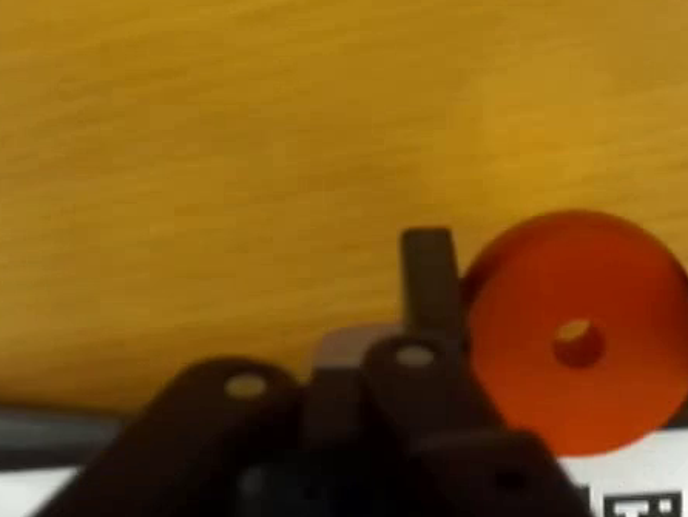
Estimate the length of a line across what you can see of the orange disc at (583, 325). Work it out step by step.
Real span ≈ 3.7 cm
Edge pixels: (572, 212), (596, 453)
Span in pixels = √((596 - 572)² + (453 - 212)²) = 242 px
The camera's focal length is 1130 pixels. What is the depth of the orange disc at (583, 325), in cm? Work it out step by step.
Distance = focal length × real span / span in pixels = 1130 × 3.7 / 242 = 17.3 cm
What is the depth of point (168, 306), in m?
0.23
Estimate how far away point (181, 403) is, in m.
0.12
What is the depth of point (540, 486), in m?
0.10
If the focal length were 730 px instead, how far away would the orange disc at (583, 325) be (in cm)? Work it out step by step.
Distance = focal length × real span / span in pixels = 730 × 3.7 / 242 = 11.2 cm
